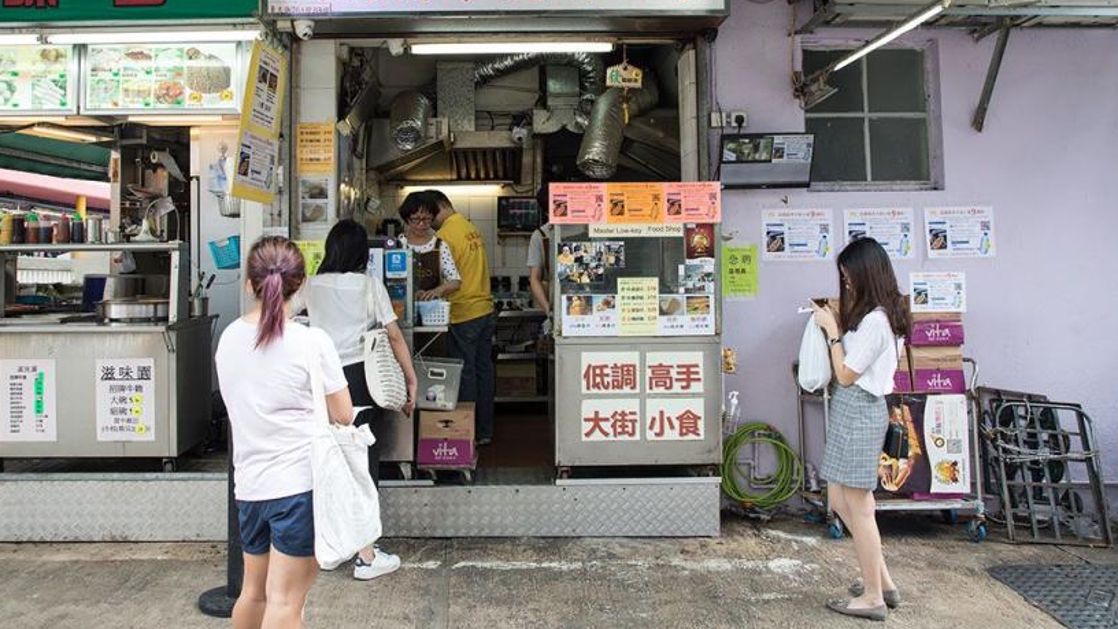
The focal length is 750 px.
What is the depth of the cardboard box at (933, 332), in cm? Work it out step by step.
Edges: (911, 330), (964, 329)
True span ≈ 35.4 cm
Span in the image = √((964 - 911)² + (330 - 329)²) = 53 px
Depth = focal length · true span / span in the image = 750 · 35.4 / 53 = 500.9 cm
